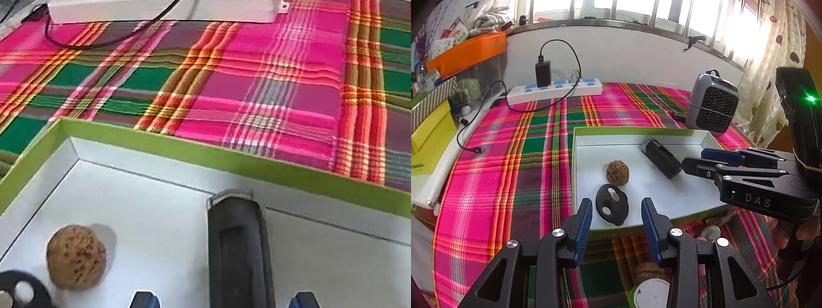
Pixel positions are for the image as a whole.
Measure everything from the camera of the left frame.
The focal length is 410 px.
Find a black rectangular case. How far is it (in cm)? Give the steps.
Position in the image: (239, 274)
Opposite edges: (208, 267), (270, 265)
Size in the image = sqrt((270 - 208)**2 + (267 - 265)**2) = 62 px
Actual size ~ 2.6 cm
Distance from the camera = focal length * actual size / size in the image = 410 * 2.6 / 62 = 17.2 cm
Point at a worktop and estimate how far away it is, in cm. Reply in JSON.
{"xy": [289, 74], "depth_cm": 29.1}
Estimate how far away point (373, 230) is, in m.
0.187
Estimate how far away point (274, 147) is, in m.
0.237
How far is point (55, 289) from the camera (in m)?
0.188
